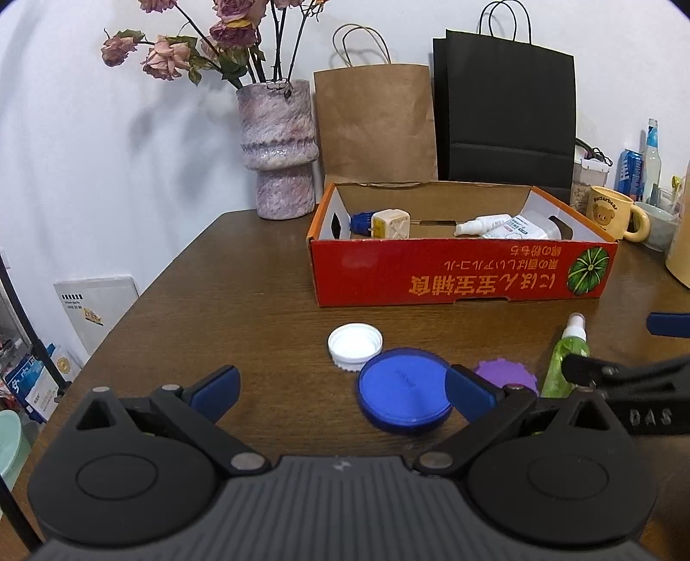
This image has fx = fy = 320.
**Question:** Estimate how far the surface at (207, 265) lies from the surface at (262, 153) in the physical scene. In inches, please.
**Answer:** Best guess: 7.9 in.

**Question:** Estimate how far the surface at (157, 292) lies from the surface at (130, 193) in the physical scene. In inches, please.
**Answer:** Best guess: 18.1 in.

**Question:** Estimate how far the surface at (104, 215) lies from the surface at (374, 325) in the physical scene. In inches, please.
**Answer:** Best guess: 31.3 in.

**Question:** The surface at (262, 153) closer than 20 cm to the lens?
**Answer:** no

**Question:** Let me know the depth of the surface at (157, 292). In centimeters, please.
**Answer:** That's 36.1 cm.

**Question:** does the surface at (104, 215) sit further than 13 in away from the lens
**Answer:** yes

